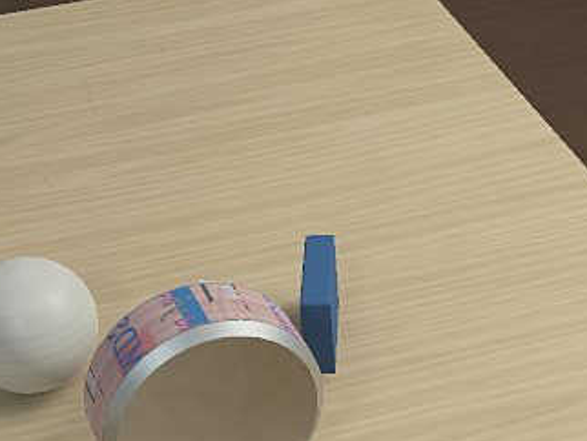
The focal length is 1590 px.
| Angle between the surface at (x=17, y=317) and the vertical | 41° |
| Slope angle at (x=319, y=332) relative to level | 90° |
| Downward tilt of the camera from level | 32° |
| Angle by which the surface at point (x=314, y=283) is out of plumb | 90° |
